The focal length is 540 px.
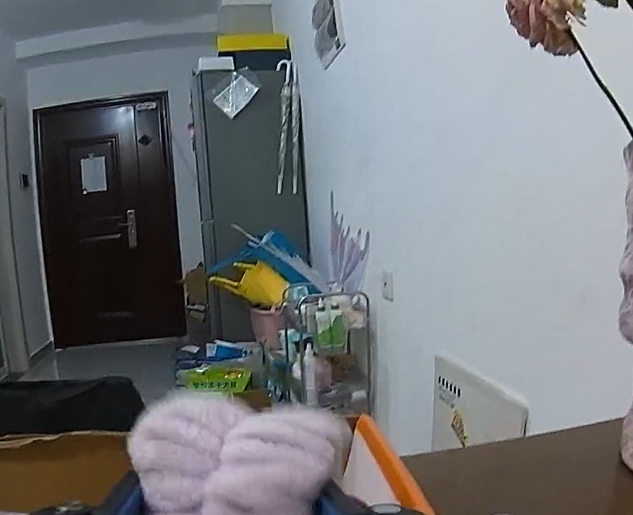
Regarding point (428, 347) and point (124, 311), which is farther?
point (124, 311)

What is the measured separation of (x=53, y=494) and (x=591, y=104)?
32.08 inches

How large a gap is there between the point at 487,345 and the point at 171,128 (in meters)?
3.82

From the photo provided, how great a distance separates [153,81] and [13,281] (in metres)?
2.02

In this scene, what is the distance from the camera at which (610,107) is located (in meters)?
0.67

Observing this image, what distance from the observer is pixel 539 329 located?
90.2cm

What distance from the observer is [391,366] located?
5.552 feet

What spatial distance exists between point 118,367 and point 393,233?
281.2 centimetres

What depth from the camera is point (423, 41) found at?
1269mm

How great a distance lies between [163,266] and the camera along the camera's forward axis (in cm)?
441.7

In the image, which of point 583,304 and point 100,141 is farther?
point 100,141

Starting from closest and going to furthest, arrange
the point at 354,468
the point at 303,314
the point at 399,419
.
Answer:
the point at 354,468, the point at 399,419, the point at 303,314

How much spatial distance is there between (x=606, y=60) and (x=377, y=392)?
1.43 m

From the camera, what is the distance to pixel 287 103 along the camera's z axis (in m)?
2.82

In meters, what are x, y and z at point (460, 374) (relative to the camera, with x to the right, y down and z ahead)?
(0.334, 0.256, 1.194)

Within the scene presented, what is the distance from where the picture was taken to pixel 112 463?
282 mm

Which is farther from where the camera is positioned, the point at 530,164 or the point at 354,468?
the point at 530,164

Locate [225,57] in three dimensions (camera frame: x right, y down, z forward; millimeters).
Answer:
(-451, -1100, 2794)

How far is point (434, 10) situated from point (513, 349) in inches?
30.83

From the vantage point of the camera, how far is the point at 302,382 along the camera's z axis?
190.6 cm

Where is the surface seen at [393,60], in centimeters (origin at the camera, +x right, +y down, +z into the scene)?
(23.4, -56.7, 147.5)

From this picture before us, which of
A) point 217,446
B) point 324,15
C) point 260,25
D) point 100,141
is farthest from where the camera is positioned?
point 100,141

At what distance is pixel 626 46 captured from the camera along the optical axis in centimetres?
59.5
